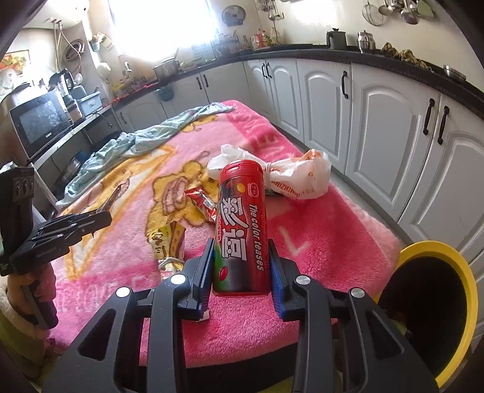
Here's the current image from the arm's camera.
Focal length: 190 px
From the camera, how far is the light blue cloth? Answer: 562 millimetres
open gripper how much for the red candy tube seen at column 241, row 266? Answer: 30 millimetres
Pick the nearer of the red candy tube seen at column 241, row 266 and the white tied plastic bag. Answer: the red candy tube
